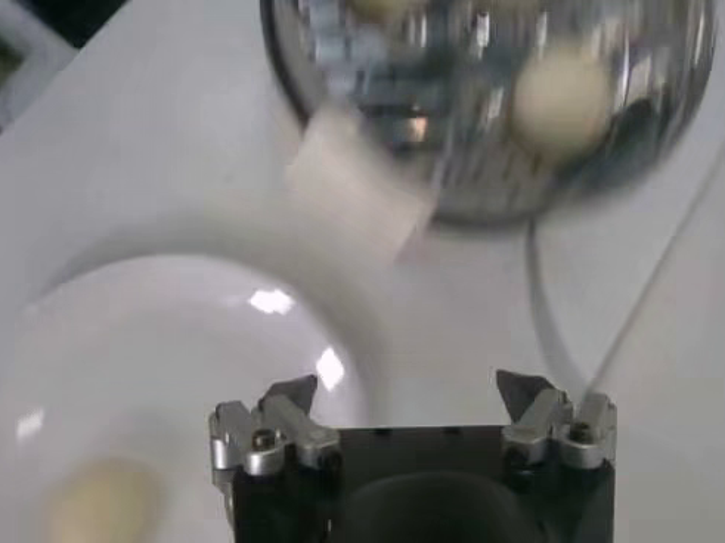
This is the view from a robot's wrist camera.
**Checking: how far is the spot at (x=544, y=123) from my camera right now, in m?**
Its depth is about 0.333m.

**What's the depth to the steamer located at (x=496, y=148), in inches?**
It's about 13.8in away.

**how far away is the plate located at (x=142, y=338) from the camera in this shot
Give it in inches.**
The camera is 16.8in from the plate located at (x=142, y=338).

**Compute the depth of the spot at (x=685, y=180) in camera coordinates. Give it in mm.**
578mm.

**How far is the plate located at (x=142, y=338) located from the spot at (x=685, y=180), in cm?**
They're about 63.4cm apart.

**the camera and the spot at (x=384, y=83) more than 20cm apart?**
Yes

